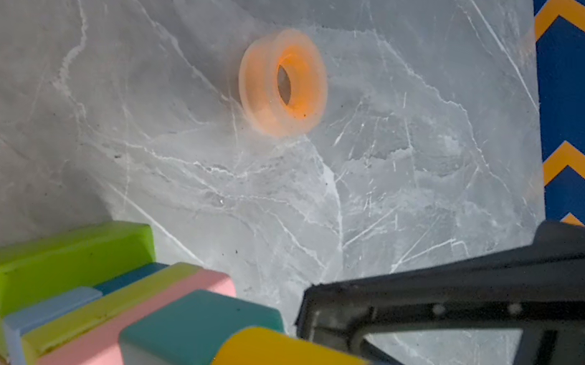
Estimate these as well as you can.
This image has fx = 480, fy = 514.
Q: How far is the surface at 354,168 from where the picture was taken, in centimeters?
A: About 33 cm from the camera.
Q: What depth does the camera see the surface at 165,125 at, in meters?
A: Estimated at 0.22 m.
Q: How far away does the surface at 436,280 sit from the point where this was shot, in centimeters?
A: Roughly 13 cm from the viewpoint.
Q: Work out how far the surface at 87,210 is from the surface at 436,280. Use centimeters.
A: About 13 cm.
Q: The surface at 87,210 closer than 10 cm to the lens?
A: No.
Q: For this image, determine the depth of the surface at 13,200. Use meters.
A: It's about 0.16 m away.
